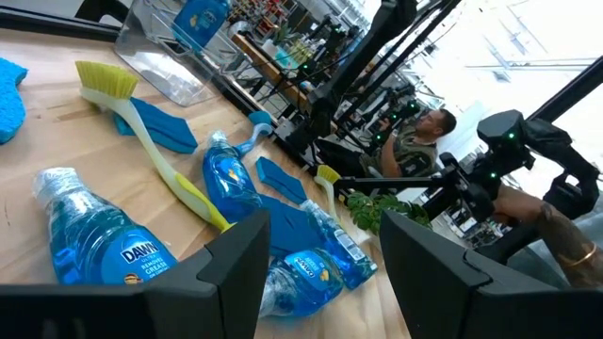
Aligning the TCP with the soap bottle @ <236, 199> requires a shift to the left.
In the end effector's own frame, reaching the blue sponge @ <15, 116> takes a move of 25.7cm to the left, 1.3cm up and 16.2cm forward.
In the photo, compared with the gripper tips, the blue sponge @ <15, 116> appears higher.
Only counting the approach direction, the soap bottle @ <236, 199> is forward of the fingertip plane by 24.2cm.
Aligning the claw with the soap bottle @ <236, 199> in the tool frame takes 9.3cm to the left and 10.1cm down.
